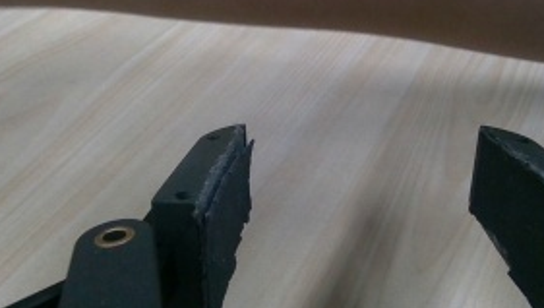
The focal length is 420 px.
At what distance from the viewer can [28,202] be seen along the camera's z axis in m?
0.172

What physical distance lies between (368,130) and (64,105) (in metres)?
0.136

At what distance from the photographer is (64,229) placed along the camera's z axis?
0.543ft

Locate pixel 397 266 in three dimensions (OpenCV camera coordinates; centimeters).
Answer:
(4.7, 4.2, 15.4)

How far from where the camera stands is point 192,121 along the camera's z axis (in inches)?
7.56

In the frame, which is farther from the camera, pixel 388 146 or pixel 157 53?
pixel 157 53

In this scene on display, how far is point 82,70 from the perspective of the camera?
209 mm

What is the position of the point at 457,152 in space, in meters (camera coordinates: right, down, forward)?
(0.084, -0.001, 0.181)

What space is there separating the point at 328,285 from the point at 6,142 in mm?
143

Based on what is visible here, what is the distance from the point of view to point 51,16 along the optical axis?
0.231 metres

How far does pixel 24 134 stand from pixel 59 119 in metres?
0.014

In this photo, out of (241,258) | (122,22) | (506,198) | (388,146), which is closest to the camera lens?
(506,198)

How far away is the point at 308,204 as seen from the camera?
0.168 metres

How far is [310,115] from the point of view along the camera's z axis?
0.634ft

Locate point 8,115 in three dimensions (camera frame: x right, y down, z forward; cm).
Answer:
(-11.2, -1.7, 19.5)

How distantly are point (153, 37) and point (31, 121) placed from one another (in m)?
0.068

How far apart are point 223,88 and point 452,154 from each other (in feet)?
0.361

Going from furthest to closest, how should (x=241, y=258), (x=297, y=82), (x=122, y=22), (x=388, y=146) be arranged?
(x=122, y=22) > (x=297, y=82) > (x=388, y=146) > (x=241, y=258)

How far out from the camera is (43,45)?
0.219 meters

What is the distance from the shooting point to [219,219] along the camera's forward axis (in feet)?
0.267

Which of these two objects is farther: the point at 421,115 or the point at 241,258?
the point at 421,115

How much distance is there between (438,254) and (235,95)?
0.113 metres

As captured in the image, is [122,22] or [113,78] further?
[122,22]
